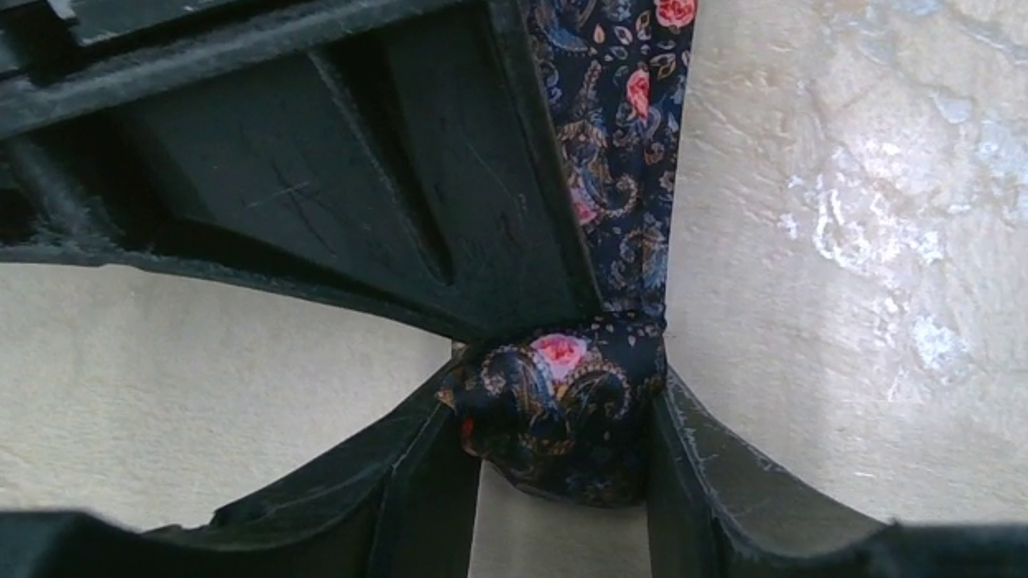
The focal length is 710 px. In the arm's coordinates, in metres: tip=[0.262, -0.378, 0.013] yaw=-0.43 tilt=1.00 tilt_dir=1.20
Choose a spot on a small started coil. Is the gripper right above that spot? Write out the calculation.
Small started coil: at (560, 414)
Where the gripper would land: (563, 371)
Gap right in the picture ≈ 0.003 m
Gap up in the picture ≈ -0.006 m
Picture right, in the arm's axes = (cos(yaw), sin(yaw)) = (cos(-0.43), sin(-0.43)) = (0.909, -0.417)
Picture up, in the arm's axes = (-sin(yaw), cos(yaw)) = (0.417, 0.909)
Move = gap right * picture right + gap up * picture up = 0.003 * (0.909, -0.417) + (-0.006) * (0.417, 0.909) = (0.000, -0.007) m
Goal = tip + move = (0.262, -0.378) + (0.000, -0.007) = (0.262, -0.385) m
Length of the move = sqrt(0.000^2 + (-0.007)^2) = 0.007 m
Lined up (within 0.02 m)? 0.007 < 0.02, so yes
